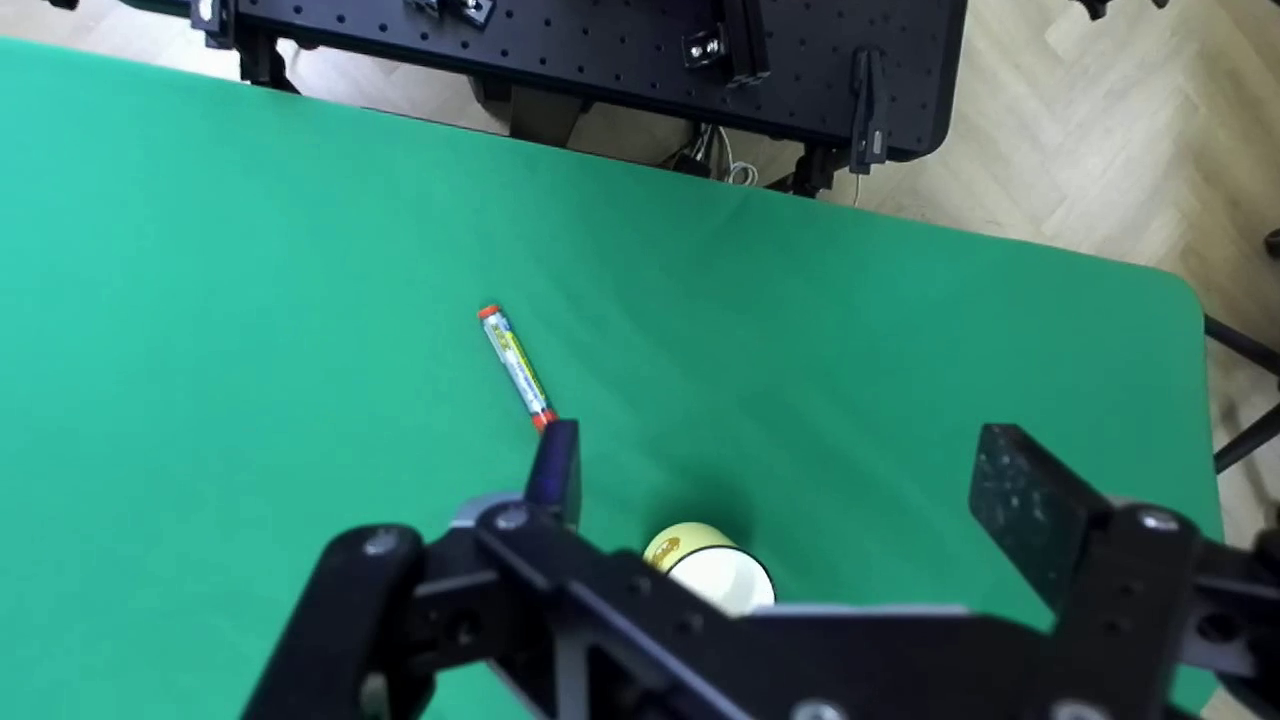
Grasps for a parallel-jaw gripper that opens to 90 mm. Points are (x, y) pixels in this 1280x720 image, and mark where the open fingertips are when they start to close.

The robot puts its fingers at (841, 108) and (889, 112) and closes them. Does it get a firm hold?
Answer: Yes

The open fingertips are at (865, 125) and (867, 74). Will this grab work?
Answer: No

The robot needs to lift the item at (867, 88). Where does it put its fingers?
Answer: [[827, 108], [901, 101]]

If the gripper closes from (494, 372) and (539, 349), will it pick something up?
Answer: Yes

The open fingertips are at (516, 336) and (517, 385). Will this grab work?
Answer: No

